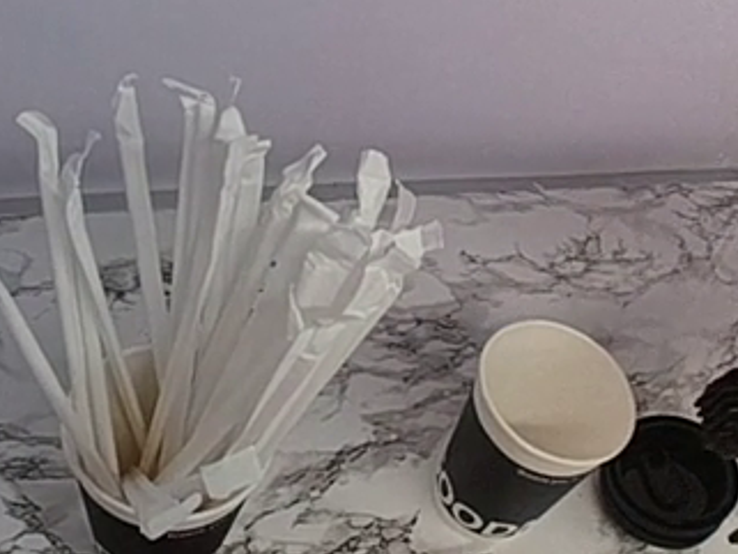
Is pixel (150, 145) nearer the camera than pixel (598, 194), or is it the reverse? pixel (150, 145)
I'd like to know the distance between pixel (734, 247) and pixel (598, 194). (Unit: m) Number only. 0.154
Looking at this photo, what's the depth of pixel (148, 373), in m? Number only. 0.334
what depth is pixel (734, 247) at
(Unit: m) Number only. 0.725
